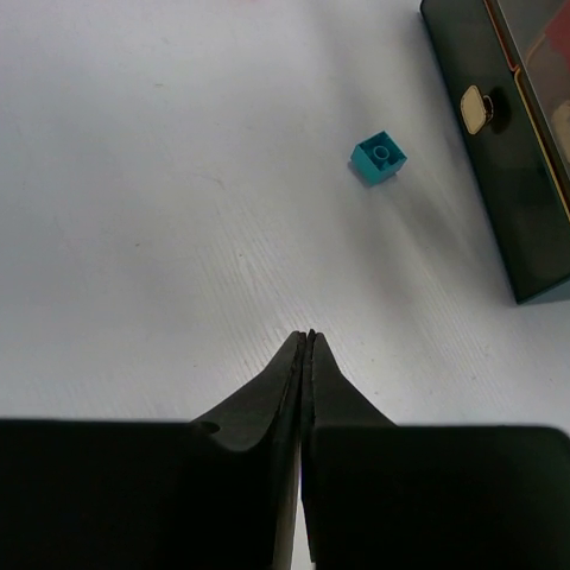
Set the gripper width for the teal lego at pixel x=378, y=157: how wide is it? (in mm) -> 38 mm
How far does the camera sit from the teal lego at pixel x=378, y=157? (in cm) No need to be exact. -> 39 cm
